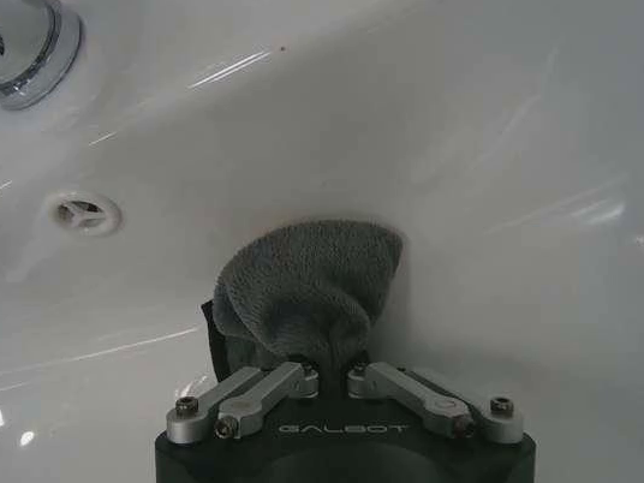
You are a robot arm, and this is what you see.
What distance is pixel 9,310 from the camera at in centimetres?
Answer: 24 cm.
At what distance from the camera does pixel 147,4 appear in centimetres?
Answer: 18 cm.
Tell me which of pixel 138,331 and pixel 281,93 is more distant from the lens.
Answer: Pixel 138,331.
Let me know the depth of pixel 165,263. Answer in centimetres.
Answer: 22 cm.
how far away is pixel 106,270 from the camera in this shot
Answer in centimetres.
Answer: 23 cm.
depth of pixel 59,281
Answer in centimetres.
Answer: 23 cm.
